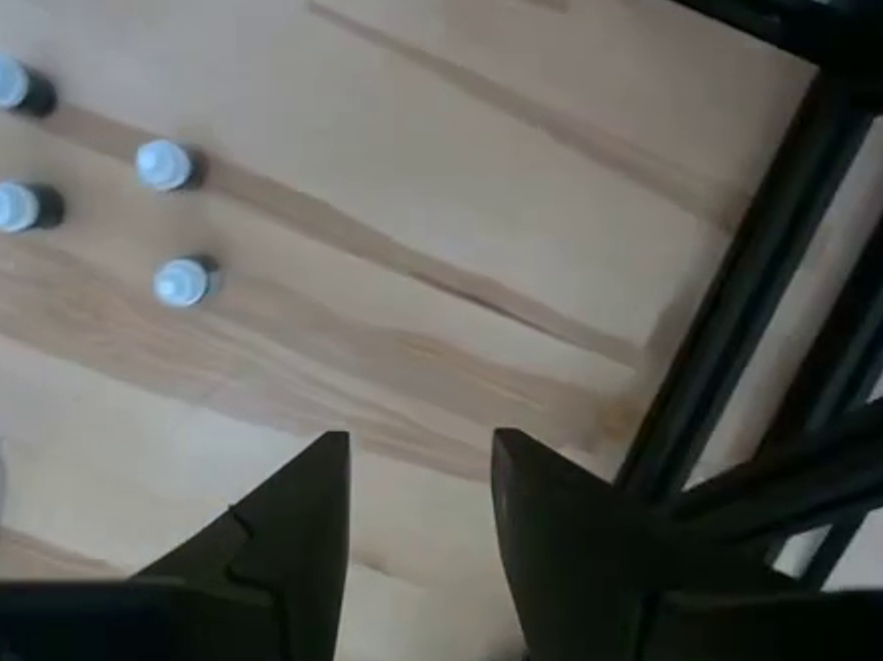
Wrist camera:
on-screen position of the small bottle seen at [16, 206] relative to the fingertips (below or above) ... Above.
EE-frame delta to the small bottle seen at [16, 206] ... Left 14 centimeters, up 2 centimeters, forward 15 centimeters.
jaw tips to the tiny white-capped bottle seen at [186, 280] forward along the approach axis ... 14 centimeters.
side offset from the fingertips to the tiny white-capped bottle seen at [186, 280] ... Left 8 centimeters.
